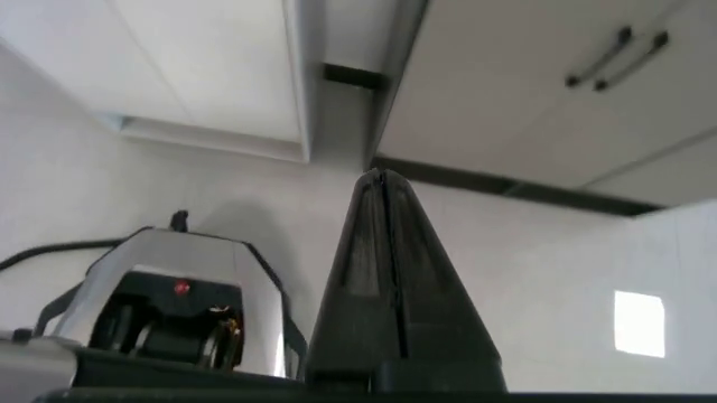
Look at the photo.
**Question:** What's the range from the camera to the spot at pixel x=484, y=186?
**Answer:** Looks like 97.2 cm.

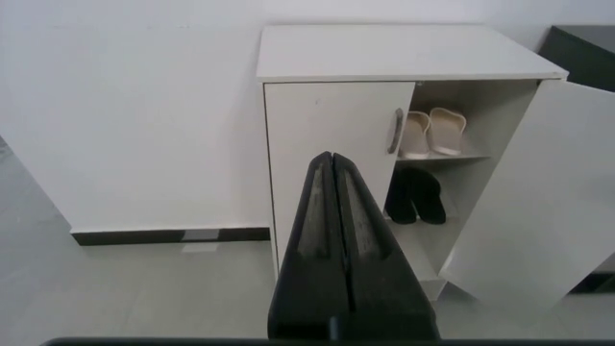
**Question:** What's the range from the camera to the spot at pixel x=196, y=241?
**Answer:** Looks like 105.5 cm.

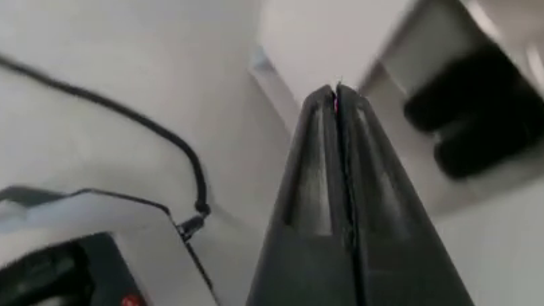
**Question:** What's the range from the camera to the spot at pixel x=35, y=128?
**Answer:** Looks like 88.9 cm.

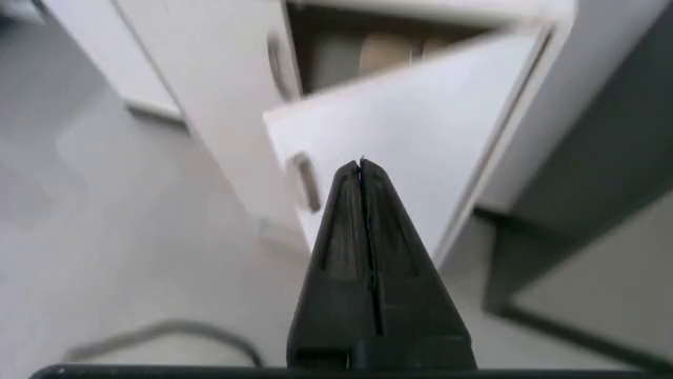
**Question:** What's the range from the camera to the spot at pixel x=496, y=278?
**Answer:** Looks like 97.8 cm.

